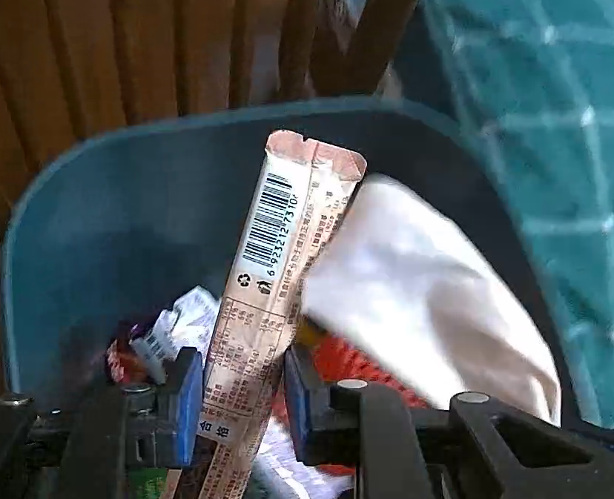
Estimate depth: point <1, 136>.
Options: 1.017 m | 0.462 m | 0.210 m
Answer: 1.017 m
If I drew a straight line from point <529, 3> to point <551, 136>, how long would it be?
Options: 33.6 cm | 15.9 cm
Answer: 15.9 cm
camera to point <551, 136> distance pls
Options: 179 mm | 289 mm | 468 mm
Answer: 468 mm
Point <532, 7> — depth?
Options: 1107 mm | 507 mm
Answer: 507 mm
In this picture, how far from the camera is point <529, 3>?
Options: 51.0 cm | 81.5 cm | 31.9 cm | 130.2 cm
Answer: 51.0 cm
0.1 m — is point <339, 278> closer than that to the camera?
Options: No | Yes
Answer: No
